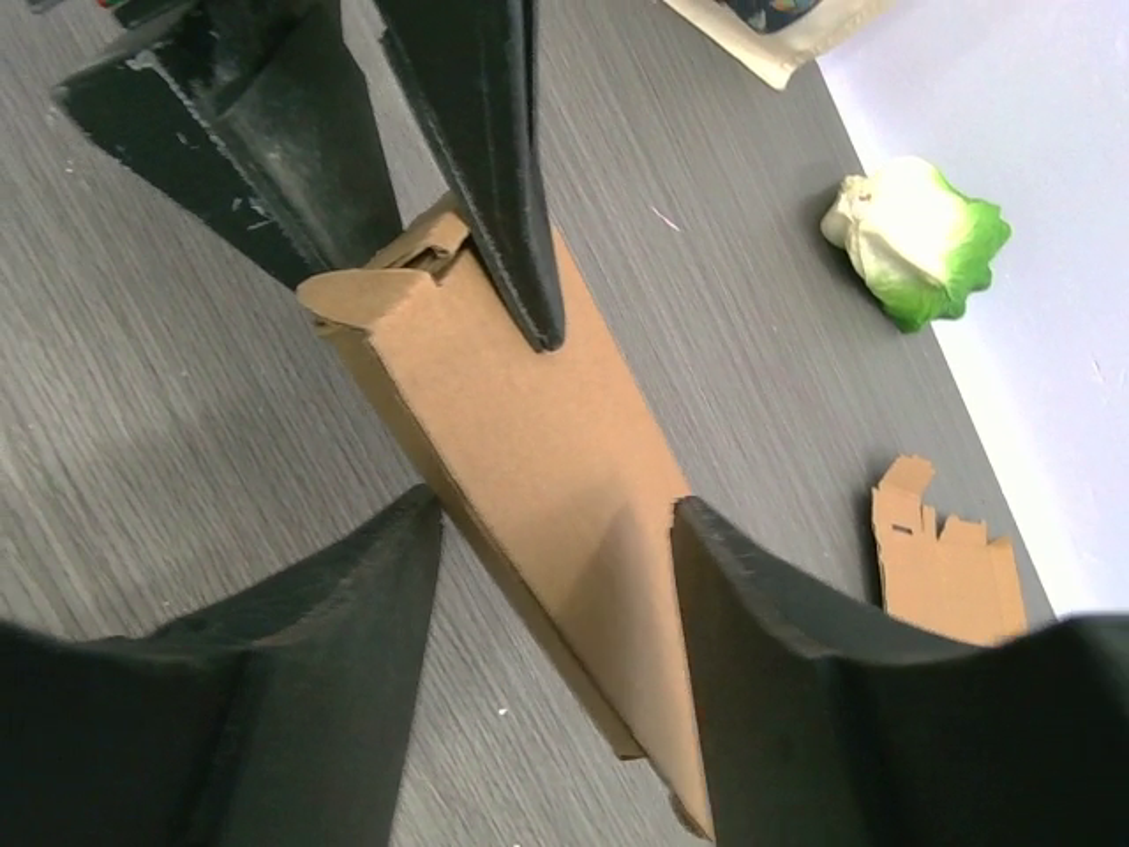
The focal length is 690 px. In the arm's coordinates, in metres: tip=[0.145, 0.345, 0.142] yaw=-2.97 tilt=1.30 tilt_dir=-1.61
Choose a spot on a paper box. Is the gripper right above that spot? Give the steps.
Paper box: pixel (542, 450)
Going straight down, the gripper lands at: (554, 506)
Offset right in the picture ≈ -0.012 m
Offset up in the picture ≈ 0.007 m
Picture right, in the arm's axes = (cos(yaw), sin(yaw)) = (cos(-2.97), sin(-2.97)) = (-0.985, -0.171)
Picture up, in the arm's axes = (-sin(yaw), cos(yaw)) = (0.171, -0.985)
Move = offset right * picture right + offset up * picture up = -0.012 * (-0.985, -0.171) + 0.007 * (0.171, -0.985) = (0.013, -0.005) m
Goal = tip + move = (0.145, 0.345) + (0.013, -0.005) = (0.158, 0.340) m
Length of the move = sqrt(0.013^2 + (-0.005)^2) = 0.014 m
Lined up (within 0.02 m)? 0.014 < 0.02, so yes
